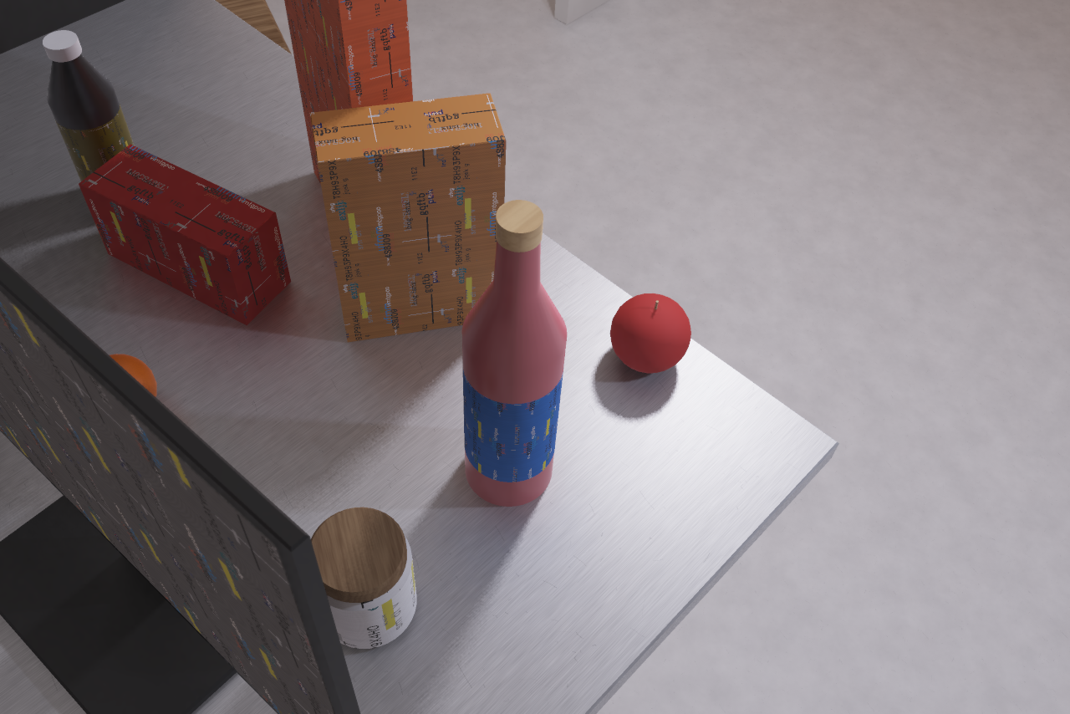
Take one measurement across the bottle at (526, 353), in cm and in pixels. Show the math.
True size ≈ 7.2 cm
Opposite edges: (462, 353), (564, 353)
Size in pixels = 564 - 462 = 102 px
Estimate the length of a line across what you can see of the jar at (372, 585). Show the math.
True size ≈ 10.9 cm
Opposite edges: (350, 508), (388, 642)
Size in pixels = √((388 - 350)² + (642 - 508)²) = 139 px
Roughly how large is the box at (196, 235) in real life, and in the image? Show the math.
True size ≈ 20.7 cm
Opposite edges: (85, 178), (288, 283)
Size in pixels = √((288 - 85)² + (283 - 178)²) = 229 px
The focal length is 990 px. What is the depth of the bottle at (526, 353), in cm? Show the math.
Depth = focal length × true size / size in pixels = 990 × 7.2 / 102 = 69.9 cm
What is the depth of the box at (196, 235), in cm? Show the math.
Depth = focal length × true size / size in pixels = 990 × 20.7 / 229 = 89.5 cm
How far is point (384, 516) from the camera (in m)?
0.72
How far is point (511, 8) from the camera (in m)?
2.61
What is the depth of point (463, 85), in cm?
239.8
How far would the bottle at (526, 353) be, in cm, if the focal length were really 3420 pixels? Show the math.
Depth = focal length × true size / size in pixels = 3420 × 7.2 / 102 = 241.4 cm
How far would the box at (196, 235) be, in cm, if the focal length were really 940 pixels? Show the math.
Depth = focal length × true size / size in pixels = 940 × 20.7 / 229 = 85.0 cm
